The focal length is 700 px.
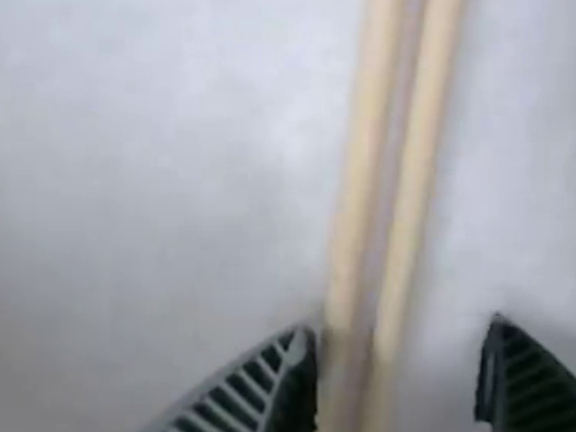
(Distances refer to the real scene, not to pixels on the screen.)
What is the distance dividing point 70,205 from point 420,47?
65 mm

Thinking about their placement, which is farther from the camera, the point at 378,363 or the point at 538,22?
the point at 378,363

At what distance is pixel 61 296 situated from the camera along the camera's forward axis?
0.433 ft

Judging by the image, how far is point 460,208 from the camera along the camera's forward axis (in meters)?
0.116

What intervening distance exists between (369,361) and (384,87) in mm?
53

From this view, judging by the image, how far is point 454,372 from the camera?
5.14 inches

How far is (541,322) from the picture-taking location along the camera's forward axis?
12.4 cm

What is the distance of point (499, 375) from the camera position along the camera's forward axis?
107 millimetres

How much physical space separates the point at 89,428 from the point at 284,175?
2.70 inches

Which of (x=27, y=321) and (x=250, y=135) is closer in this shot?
(x=250, y=135)

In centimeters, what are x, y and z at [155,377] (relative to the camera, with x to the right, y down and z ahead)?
(-2.5, 3.1, 13.8)

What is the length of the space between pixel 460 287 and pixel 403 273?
0.011 metres

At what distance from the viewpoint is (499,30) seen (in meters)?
0.103

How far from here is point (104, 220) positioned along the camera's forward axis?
0.408 ft

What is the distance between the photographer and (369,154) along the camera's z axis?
4.44 inches

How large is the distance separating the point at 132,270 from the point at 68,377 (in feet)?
0.093

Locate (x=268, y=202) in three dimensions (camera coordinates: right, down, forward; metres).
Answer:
(-0.003, -0.002, 0.119)

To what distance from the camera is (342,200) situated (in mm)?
118

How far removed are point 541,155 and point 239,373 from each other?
2.37 inches

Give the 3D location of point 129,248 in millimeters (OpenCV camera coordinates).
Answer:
(-28, 6, 126)
